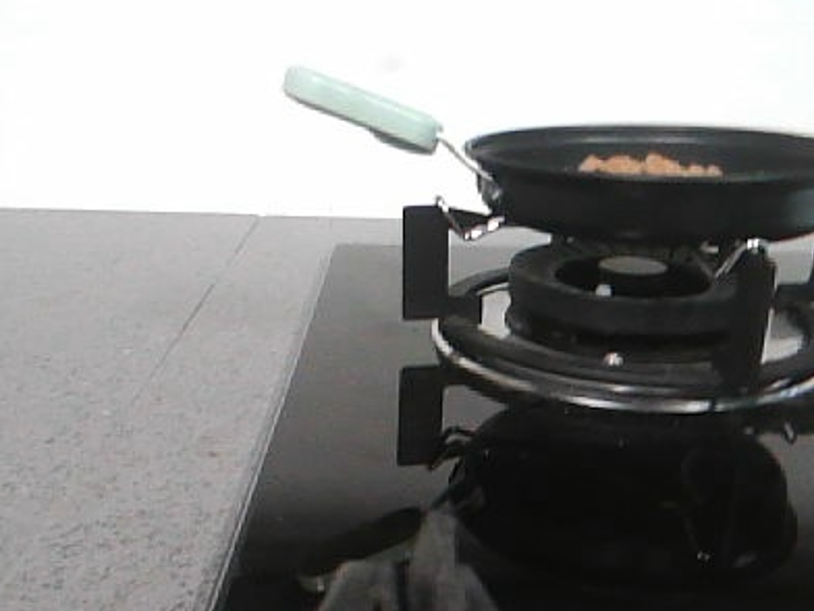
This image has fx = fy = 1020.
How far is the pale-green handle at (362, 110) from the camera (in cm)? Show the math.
Actual span ≈ 6.2 cm
Edges: (285, 81), (438, 140)
Span in pixels = √((438 - 285)² + (140 - 81)²) = 164 px
Distance from the camera = focal length × actual span / span in pixels = 1020 × 6.2 / 164 = 38.6 cm
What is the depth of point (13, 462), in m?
0.353
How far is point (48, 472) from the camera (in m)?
0.347
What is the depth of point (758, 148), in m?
0.479
